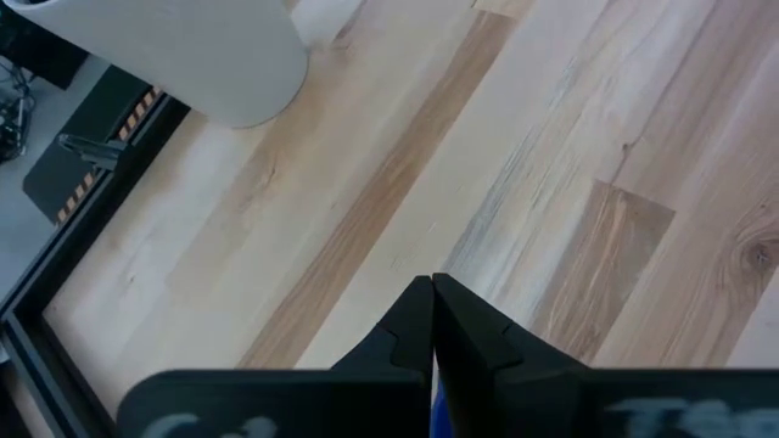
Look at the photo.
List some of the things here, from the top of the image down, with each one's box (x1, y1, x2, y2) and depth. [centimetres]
white cylindrical container: [4, 0, 308, 127]; 25.5 cm
black frame: [0, 95, 189, 437]; 26.0 cm

